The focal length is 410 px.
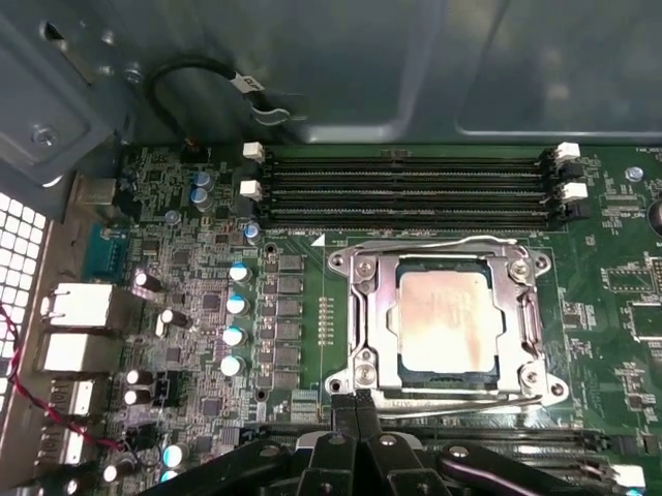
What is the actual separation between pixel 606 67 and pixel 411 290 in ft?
0.387

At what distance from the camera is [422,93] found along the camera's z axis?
17.7cm

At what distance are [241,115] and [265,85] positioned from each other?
0.023 metres

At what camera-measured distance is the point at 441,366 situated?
17.0cm

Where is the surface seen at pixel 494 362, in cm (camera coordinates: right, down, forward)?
(7.0, 4.6, 17.2)

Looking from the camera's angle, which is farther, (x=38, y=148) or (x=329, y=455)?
(x=38, y=148)

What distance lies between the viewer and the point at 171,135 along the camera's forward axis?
20.2 centimetres

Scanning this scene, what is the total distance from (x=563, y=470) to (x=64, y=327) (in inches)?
8.01

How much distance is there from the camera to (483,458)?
10.3cm

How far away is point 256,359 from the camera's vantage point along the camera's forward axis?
0.180m

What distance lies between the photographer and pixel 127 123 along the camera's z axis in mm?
172

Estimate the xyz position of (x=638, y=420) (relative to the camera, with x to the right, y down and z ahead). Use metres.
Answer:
(0.129, 0.070, 0.169)

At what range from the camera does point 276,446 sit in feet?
0.353

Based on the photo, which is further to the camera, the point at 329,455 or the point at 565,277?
the point at 565,277

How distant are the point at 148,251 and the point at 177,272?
1.8 centimetres

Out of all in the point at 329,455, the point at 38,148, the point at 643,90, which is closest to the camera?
the point at 329,455

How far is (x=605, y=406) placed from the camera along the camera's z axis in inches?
6.72

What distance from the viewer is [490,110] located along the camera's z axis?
0.186 m

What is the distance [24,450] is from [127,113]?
0.136 meters

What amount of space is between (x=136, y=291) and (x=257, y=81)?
11.0cm

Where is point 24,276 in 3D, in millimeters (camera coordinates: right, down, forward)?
(-114, 9, 152)

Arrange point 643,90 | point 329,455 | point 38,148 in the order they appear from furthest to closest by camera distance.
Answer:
point 643,90, point 38,148, point 329,455

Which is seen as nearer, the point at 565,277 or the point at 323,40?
the point at 323,40
